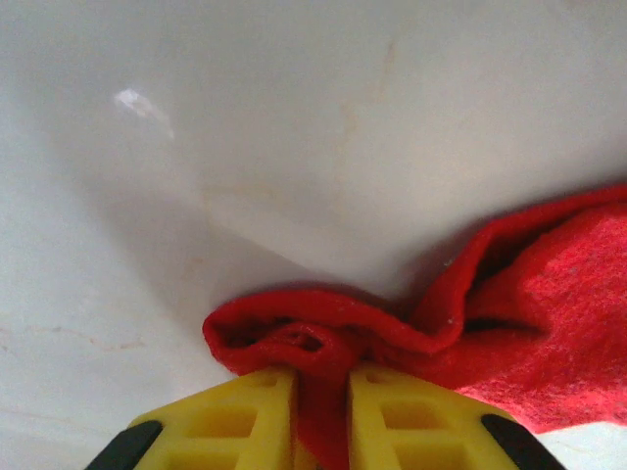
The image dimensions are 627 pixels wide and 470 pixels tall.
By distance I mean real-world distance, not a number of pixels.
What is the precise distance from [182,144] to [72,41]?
20mm

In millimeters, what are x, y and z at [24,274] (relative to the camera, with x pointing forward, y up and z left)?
(82, -9, 62)

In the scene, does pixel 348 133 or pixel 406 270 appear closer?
pixel 348 133

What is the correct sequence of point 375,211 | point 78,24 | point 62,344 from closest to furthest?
point 78,24 < point 375,211 < point 62,344

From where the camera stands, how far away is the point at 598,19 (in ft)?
0.180

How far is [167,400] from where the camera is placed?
118mm

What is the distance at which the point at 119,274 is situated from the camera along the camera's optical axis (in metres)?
0.083

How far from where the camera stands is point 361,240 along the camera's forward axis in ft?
0.262

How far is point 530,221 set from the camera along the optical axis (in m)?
0.076

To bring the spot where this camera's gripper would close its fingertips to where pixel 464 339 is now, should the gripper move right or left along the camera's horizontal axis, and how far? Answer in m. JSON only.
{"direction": "right", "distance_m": 0.033}

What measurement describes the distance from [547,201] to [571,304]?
0.026m

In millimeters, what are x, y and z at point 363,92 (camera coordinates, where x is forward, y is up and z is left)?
(60, 22, -8)

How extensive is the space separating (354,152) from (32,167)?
0.183 ft

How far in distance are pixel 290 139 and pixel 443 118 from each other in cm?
2.6

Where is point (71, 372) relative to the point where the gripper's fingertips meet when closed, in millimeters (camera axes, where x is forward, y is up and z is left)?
(13, -4, 70)

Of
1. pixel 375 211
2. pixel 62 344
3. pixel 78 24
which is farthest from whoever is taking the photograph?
pixel 62 344

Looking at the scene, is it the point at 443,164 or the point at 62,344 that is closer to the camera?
the point at 443,164

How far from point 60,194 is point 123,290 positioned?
2.6cm

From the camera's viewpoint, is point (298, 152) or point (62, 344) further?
point (62, 344)

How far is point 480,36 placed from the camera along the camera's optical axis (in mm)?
56

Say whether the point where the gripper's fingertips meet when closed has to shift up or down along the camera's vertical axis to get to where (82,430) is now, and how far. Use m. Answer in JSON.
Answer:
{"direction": "down", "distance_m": 0.032}

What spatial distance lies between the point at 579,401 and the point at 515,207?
0.070 m

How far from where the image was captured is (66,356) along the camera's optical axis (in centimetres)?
10.2

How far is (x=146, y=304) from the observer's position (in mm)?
90

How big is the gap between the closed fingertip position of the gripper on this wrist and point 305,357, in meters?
0.016

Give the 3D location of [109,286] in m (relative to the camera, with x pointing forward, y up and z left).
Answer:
(0.085, -0.012, 0.046)

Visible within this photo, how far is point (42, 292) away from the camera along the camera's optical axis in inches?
3.38
